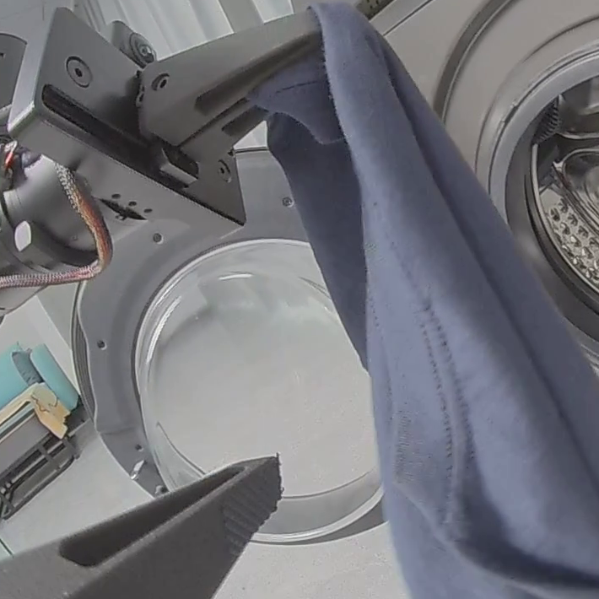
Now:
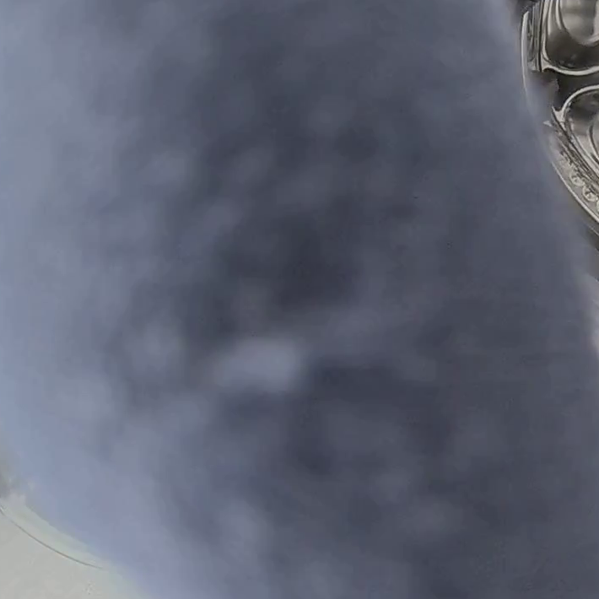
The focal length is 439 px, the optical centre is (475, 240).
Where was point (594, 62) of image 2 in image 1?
[589, 130]
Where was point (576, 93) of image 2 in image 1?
[572, 152]
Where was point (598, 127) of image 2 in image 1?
[591, 174]
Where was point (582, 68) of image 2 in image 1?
[580, 134]
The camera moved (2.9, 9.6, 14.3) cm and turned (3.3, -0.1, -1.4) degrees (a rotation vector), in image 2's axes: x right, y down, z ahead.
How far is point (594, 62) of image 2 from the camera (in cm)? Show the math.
In image 1: (589, 130)
Lens distortion: too large to triangulate
Estimated depth: about 50.9 cm
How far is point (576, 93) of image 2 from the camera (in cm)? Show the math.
In image 1: (572, 152)
Lens distortion: too large to triangulate
Estimated depth: about 54.2 cm
